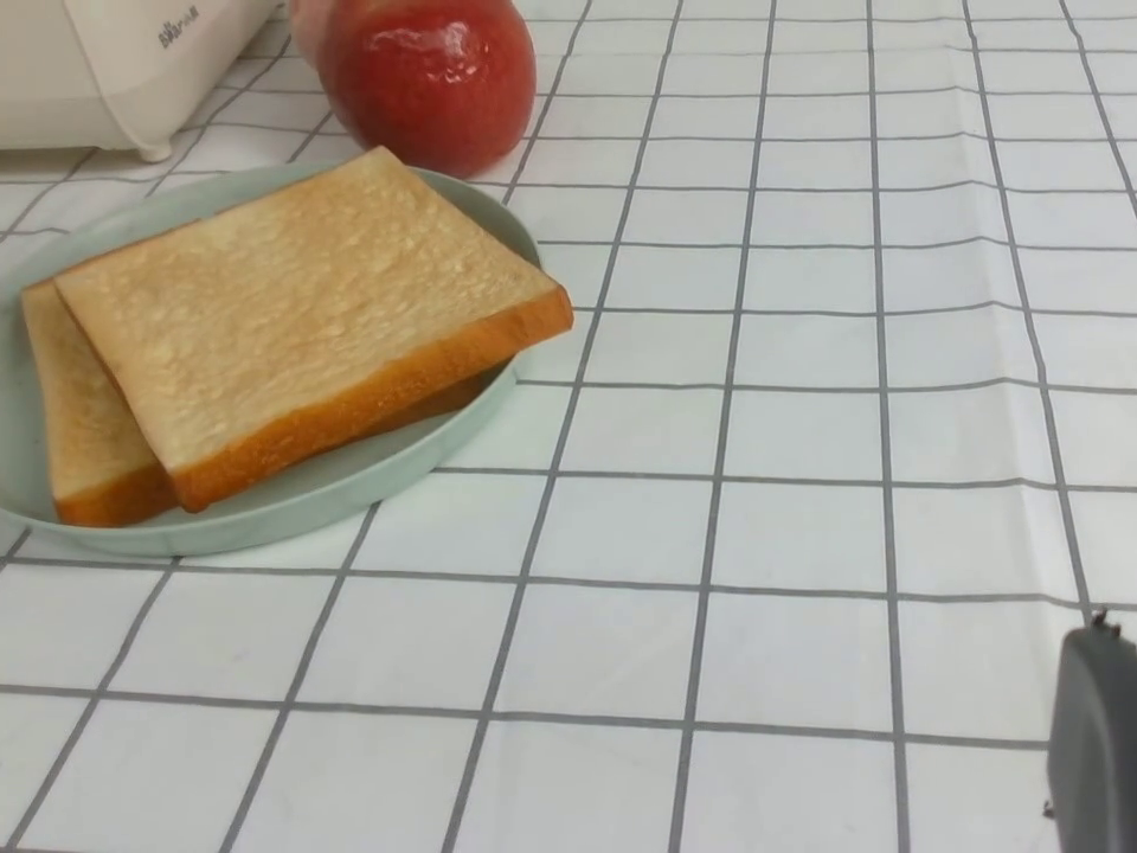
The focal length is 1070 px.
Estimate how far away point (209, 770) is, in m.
0.25
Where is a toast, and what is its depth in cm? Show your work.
Pixel: (288, 301)
Edge pixels: (123, 395), (497, 240)
Apparent span = √((497 − 123)² + (395 − 240)²) = 405 px
Actual span ≈ 11.1 cm
Distance = focal length × actual span ÷ apparent span = 1070 × 11.1 ÷ 405 = 29.3 cm
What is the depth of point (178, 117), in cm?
44.8
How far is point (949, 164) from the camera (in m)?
0.42
